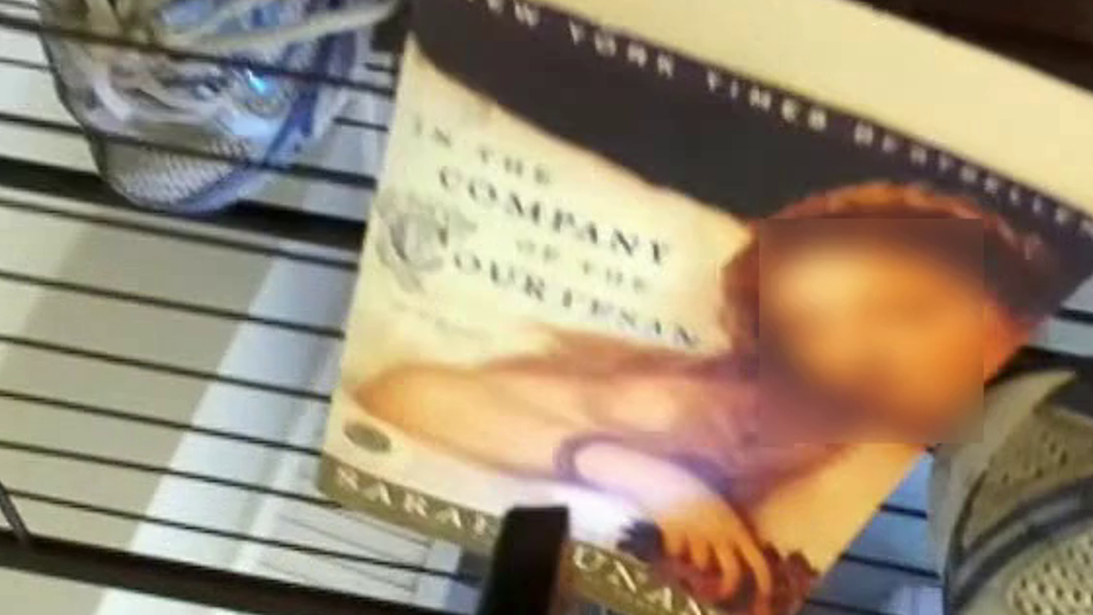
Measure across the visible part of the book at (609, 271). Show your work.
True size ≈ 12.9 cm
Endpoints: (376, 183), (973, 409)
Size in the image = √((973 − 376)² + (409 − 183)²) = 638 px
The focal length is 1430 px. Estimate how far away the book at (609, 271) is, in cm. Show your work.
Depth = focal length × true size / size in the image = 1430 × 12.9 / 638 = 28.9 cm
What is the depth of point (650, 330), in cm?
29.8
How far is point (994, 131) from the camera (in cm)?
24.4
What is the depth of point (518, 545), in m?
0.14
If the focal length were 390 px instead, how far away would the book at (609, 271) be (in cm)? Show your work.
Depth = focal length × true size / size in the image = 390 × 12.9 / 638 = 7.9 cm
